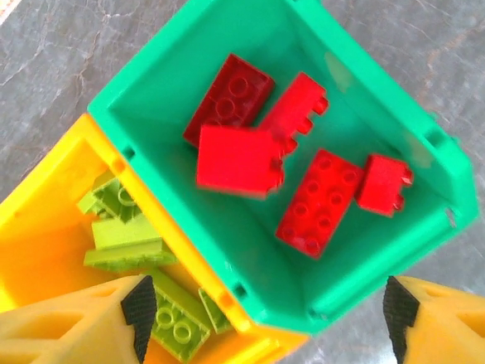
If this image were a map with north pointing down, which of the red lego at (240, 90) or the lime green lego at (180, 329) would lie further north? The lime green lego.
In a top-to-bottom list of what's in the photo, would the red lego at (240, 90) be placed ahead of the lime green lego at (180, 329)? Yes.
